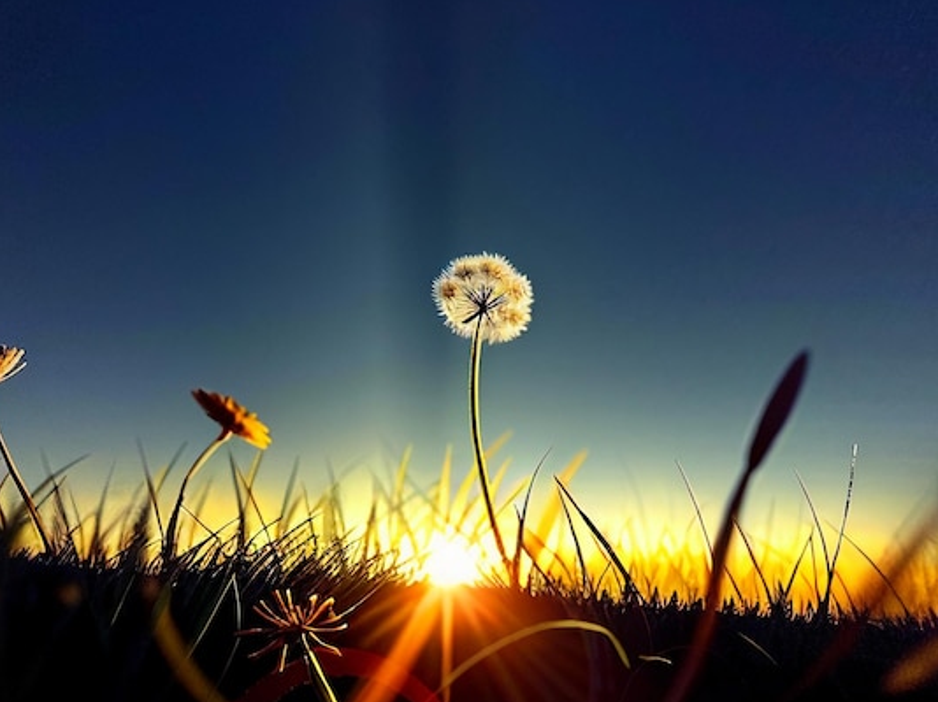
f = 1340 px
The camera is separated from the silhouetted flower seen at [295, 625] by 502 mm.
